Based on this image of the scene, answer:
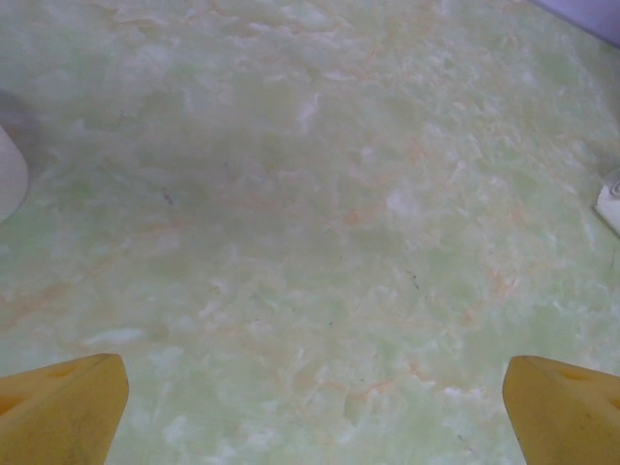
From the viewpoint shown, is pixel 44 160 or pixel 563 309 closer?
pixel 44 160

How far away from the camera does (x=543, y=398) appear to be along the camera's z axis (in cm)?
7.9

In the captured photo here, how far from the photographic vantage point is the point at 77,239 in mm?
216

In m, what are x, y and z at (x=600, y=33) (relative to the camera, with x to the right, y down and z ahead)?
(0.388, -0.266, 0.505)

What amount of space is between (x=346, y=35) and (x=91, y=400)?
13.20 inches

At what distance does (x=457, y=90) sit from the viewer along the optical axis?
0.37m

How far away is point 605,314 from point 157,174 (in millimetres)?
417

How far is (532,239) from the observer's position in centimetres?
35.2

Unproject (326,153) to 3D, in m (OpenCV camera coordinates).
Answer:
(0.013, -0.060, 0.293)

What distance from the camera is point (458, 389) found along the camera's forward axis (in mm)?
283

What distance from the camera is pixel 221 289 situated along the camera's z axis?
0.24 metres

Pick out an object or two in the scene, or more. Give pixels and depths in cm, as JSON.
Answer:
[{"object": "bare pale green tabletop", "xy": [310, 194], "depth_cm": 27.9}]

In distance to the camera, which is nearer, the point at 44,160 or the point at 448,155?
the point at 44,160

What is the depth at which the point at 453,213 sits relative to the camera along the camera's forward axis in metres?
0.33

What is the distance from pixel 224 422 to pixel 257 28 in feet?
0.93

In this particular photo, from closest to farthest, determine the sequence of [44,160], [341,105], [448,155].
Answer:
[44,160]
[341,105]
[448,155]

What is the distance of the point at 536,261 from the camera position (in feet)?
1.14

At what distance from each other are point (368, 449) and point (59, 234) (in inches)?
9.09
